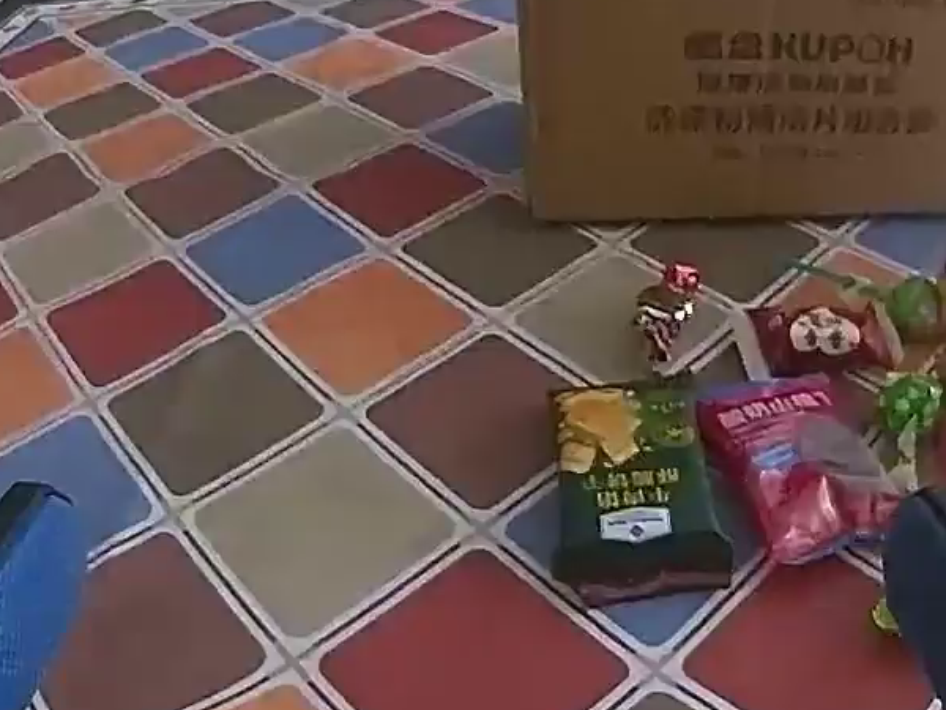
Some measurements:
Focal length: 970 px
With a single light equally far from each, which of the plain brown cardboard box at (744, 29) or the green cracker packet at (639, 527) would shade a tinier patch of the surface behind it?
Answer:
The green cracker packet
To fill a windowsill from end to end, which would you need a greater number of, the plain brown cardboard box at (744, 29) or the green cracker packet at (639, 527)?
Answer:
The green cracker packet
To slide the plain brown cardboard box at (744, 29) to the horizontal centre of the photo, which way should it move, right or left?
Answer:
Left
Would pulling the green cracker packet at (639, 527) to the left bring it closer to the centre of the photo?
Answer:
Yes
